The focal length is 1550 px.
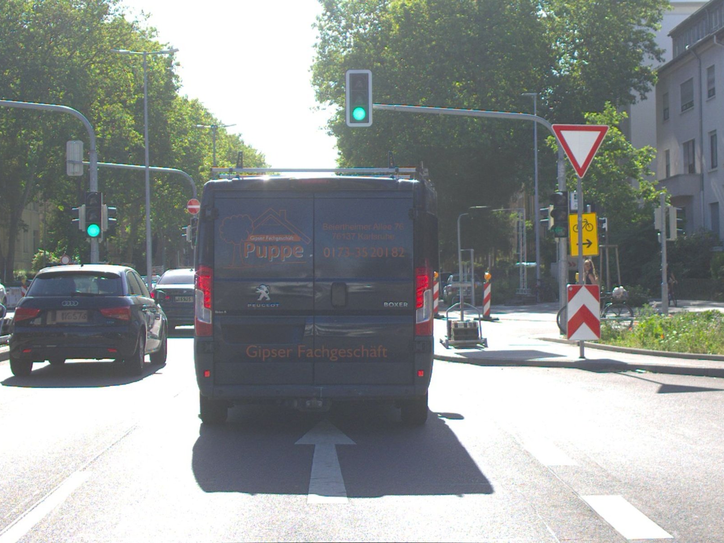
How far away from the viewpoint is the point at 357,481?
10534 mm

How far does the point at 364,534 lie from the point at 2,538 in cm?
196

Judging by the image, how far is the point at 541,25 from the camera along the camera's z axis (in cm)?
7655

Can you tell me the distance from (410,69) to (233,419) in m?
65.4

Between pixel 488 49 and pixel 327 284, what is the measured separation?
64313mm

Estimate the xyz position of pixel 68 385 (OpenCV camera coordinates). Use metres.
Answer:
(-3.51, 1.36, 18.51)

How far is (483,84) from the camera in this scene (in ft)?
251

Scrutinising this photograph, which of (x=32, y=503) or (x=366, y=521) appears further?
(x=32, y=503)

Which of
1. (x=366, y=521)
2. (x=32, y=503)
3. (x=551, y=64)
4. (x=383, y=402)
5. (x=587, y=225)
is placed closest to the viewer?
(x=366, y=521)

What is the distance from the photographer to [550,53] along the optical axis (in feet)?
251

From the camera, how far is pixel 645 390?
17.0 metres

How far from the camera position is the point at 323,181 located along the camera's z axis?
13891 millimetres

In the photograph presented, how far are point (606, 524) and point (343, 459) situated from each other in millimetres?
3168

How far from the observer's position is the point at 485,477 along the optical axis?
10745 millimetres

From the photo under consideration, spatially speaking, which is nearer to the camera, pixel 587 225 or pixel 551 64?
pixel 587 225

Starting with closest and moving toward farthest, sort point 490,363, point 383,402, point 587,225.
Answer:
point 383,402 < point 490,363 < point 587,225

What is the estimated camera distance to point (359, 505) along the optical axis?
9.48 m

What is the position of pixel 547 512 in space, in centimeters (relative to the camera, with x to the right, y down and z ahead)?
(112, 144, 935)

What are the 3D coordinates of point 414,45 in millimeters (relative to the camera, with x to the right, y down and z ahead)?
(2613, -11118, 77002)

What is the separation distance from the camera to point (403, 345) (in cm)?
1267

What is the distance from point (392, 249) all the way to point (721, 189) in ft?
200

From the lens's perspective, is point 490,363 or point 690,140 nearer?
point 490,363

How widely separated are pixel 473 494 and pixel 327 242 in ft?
10.8
